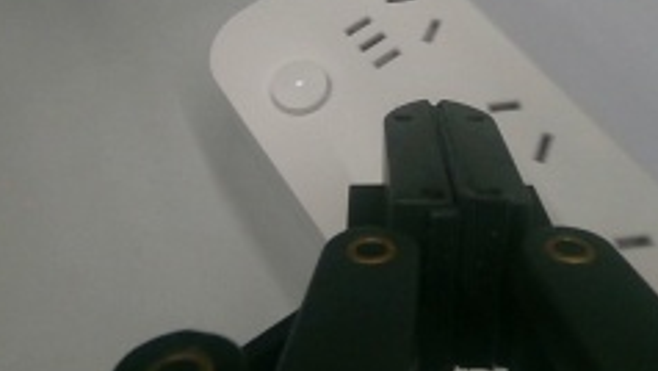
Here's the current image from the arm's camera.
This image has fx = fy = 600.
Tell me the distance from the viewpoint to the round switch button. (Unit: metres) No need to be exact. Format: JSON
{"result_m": 0.15}
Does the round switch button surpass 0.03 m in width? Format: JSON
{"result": false}
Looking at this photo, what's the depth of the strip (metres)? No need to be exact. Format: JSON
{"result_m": 0.14}
